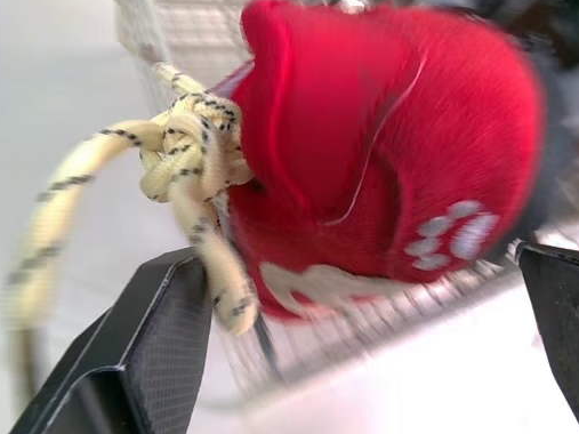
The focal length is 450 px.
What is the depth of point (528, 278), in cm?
9.9
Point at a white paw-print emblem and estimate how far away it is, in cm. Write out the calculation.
Position in the image: (467, 242)
Edges: (414, 262), (491, 214)
Size in pixels = sqrt((491 - 414)^2 + (262 - 214)^2) = 91 px
Physical size: about 1.7 cm
Distance = focal length * physical size / size in pixels = 450 * 1.7 / 91 = 8.4 cm
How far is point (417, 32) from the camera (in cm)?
7.8
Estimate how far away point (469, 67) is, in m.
0.08
